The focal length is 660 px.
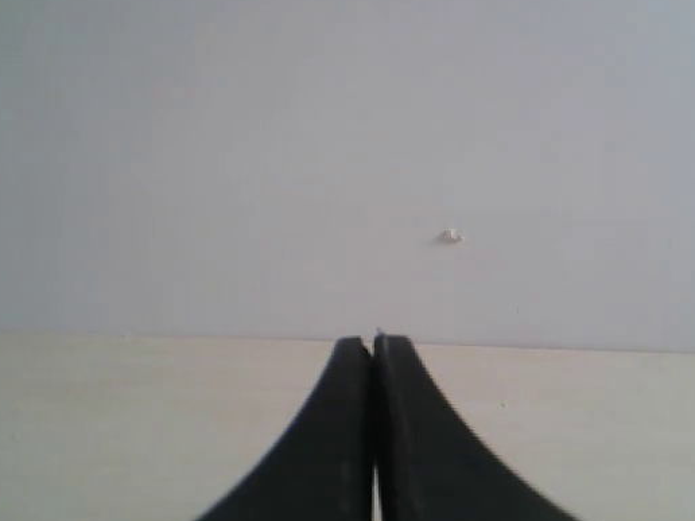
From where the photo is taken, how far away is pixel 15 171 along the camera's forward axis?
0.641m

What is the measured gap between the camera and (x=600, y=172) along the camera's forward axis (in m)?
0.640

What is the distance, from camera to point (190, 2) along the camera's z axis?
0.570 meters

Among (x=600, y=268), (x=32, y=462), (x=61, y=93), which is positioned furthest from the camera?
(x=600, y=268)

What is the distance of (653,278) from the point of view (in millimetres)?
692

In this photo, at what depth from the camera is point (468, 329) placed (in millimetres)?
720

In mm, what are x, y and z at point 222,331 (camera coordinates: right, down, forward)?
(-133, 76, 721)

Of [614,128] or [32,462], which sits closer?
[32,462]

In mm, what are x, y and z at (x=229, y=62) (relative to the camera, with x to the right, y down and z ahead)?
(-107, -180, 593)

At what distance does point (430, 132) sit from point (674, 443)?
34.7 cm

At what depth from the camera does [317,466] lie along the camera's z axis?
3.10 inches

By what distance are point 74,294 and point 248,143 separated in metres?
0.247

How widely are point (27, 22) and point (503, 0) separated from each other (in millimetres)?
418

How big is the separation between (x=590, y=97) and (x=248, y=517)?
614mm

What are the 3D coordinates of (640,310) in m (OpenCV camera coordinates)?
(0.312, 0.053, 0.709)

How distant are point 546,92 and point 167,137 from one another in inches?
14.09

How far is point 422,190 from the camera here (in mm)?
649

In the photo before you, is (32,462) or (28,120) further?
(28,120)

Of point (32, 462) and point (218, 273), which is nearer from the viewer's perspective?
point (32, 462)

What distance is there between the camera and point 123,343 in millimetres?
714

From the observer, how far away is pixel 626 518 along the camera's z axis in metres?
0.491

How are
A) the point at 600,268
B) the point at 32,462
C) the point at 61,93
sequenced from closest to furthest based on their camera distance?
1. the point at 32,462
2. the point at 61,93
3. the point at 600,268
